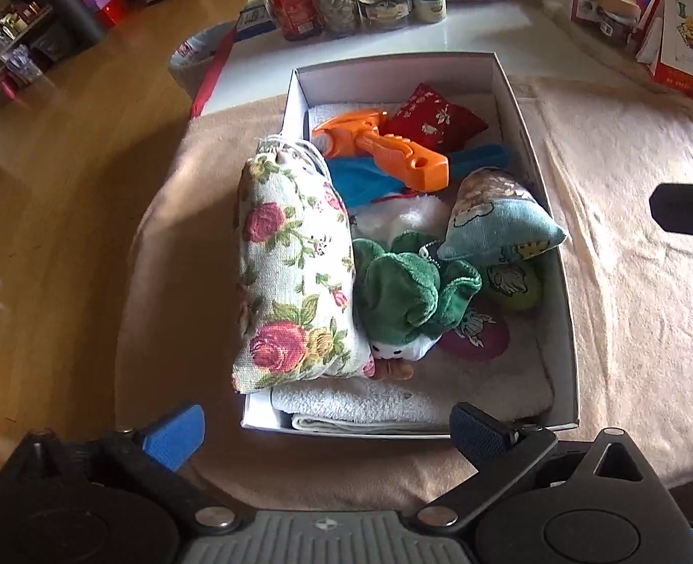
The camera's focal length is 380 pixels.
In this photo, does the surface at x=632, y=305 lie less than 710 millimetres from the point the shot was taken from? Yes or no?
Yes.

In this photo, does the surface at x=167, y=249 lie less than 250 millimetres from the point the shot was taken from? Yes or no?
No.

In this photo, does the surface at x=427, y=464 lie less than 700 millimetres from the point the shot was taken from? Yes or no?
Yes.

In this photo, does the surface at x=51, y=144 lie less than 930 millimetres from the point the shot was taken from? Yes or no?
No.

In this photo, does the surface at x=428, y=448 lie less than 600 millimetres from the point the shot was taken from? Yes or no?
Yes.

In this photo, does the surface at x=254, y=274 lie less than 440 millimetres from the point the shot was taken from? Yes or no?
Yes.

Give me the range from the camera to the surface at x=640, y=272.
Looks like 308 millimetres.

Distance of the surface at x=167, y=249 relative to the surface at x=632, y=305?
Looks like 528 millimetres.

